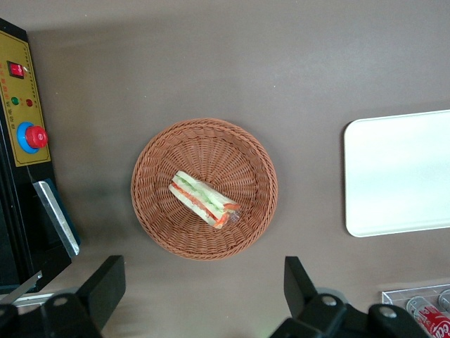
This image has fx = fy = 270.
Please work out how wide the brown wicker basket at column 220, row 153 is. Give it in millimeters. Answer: 289
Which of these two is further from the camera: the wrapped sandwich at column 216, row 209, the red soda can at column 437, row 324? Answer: red soda can
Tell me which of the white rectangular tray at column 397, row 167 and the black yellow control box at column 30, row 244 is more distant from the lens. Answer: white rectangular tray
